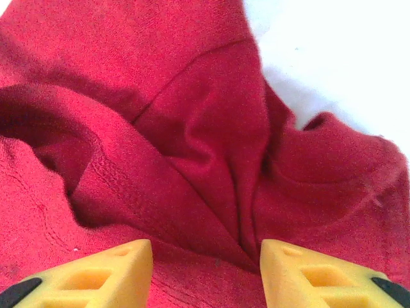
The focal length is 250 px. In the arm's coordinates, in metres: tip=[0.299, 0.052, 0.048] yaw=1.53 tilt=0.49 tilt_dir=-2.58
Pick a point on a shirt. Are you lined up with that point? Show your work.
Shirt: pixel (193, 115)
Where the gripper would land: (215, 240)
Offset right in the picture: about -0.010 m
Offset up in the picture: about 0.053 m
Picture right, in the arm's axes = (cos(yaw), sin(yaw)) = (cos(1.53), sin(1.53)) = (0.041, 0.999)
Picture up, in the arm's axes = (-sin(yaw), cos(yaw)) = (-0.999, 0.041)
Move = offset right * picture right + offset up * picture up = -0.010 * (0.041, 0.999) + 0.053 * (-0.999, 0.041) = (-0.053, -0.008) m
New position = tip + move = (0.299, 0.052) + (-0.053, -0.008) = (0.246, 0.044) m
Length of the move = sqrt((-0.053)^2 + (-0.008)^2) = 0.054 m
Lined up (within 0.02 m)? 0.054 >= 0.02, so no
